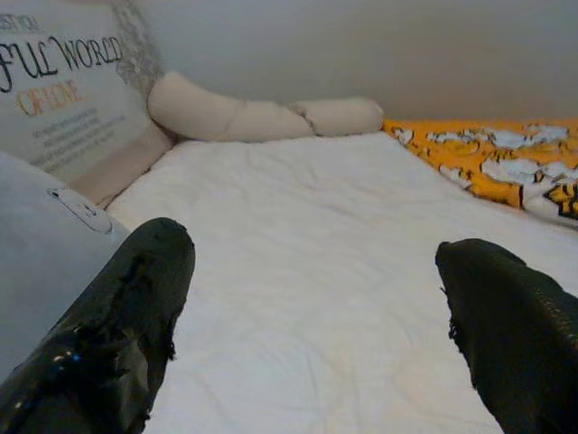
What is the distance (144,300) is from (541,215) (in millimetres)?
698

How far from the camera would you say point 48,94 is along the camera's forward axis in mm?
663

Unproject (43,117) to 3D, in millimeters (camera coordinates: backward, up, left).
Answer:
(-641, 168, 416)

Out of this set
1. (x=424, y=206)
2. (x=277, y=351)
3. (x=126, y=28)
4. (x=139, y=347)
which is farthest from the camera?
(x=126, y=28)

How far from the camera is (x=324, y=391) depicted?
0.328 metres

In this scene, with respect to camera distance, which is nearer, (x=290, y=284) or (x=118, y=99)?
(x=290, y=284)

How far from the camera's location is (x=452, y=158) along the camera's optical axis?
0.882 m

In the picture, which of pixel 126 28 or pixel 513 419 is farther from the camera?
pixel 126 28

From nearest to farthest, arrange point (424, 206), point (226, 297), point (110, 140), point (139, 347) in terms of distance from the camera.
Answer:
point (139, 347), point (226, 297), point (424, 206), point (110, 140)

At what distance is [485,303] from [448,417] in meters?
0.283

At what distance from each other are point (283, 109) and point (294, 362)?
0.917 meters

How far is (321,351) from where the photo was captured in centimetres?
37.2

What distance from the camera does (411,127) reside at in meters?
1.138

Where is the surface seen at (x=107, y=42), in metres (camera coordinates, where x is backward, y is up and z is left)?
(-0.911, 0.420, 0.435)

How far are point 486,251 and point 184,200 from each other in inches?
27.20

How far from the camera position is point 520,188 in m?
0.638

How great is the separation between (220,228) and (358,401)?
37.4cm

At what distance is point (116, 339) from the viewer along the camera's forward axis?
2.37 inches

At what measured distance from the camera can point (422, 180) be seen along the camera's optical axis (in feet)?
2.587

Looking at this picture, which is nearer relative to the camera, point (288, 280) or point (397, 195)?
point (288, 280)

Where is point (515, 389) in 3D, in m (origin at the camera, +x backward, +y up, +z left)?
(-0.070, -0.033, -0.043)

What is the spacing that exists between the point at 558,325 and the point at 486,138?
1113mm

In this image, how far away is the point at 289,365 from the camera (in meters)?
0.355
